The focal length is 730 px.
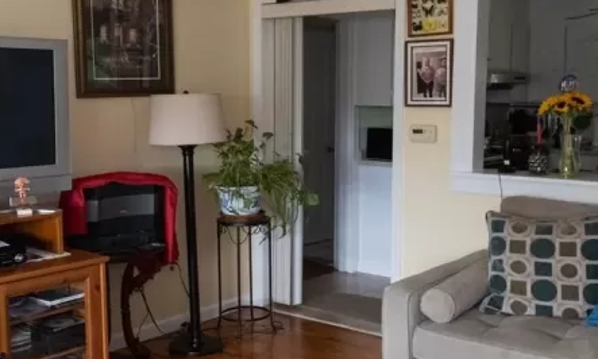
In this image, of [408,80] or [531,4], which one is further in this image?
[531,4]

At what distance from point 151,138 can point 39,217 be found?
0.81 m

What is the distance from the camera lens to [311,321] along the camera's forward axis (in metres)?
4.47

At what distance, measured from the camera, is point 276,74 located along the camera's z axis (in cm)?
457

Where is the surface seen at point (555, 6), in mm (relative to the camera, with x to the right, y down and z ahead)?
(2242, -1517, 6356)

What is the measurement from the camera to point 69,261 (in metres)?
2.99

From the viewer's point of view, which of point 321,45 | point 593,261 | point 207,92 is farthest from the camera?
point 321,45

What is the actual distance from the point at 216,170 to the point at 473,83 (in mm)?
1612

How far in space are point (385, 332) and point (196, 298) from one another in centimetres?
124

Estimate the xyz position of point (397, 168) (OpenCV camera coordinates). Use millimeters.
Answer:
(542, -64, 4033)

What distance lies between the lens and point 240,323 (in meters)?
4.39

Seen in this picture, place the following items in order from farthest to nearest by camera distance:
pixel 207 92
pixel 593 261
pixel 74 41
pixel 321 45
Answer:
pixel 321 45 > pixel 207 92 > pixel 74 41 > pixel 593 261

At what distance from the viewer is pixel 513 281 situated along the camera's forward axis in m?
3.06

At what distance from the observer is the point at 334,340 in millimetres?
4122

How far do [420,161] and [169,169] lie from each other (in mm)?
1402

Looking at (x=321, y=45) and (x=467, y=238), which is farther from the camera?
(x=321, y=45)

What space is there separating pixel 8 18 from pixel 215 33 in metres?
1.30

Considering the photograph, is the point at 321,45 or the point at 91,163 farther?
the point at 321,45

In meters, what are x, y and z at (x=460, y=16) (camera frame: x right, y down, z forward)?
(0.82, -0.82, 3.69)

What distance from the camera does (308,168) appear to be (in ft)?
19.7

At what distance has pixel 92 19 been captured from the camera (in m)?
3.68

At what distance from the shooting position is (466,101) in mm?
3721

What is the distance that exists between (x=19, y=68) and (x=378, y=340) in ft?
7.76
